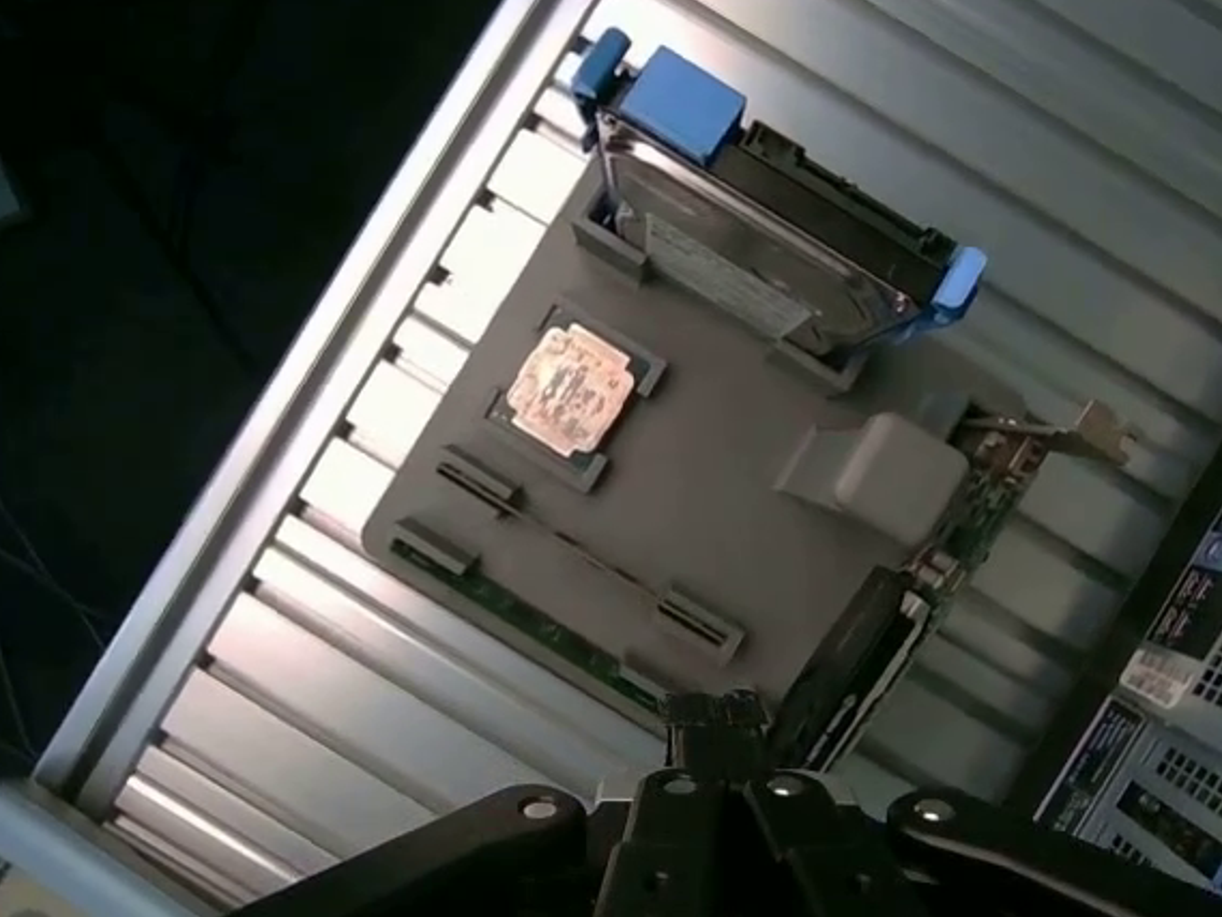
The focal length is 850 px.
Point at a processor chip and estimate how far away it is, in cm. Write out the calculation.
Location: (565, 398)
Edge pixels: (539, 440), (603, 340)
Size in the image = sqrt((603 - 539)^2 + (440 - 340)^2) = 119 px
Real size: about 4.9 cm
Depth = focal length * real size / size in the image = 850 * 4.9 / 119 = 35.0 cm
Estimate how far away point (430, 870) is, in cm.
8.4
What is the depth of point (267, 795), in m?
0.371
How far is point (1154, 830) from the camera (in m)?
0.316
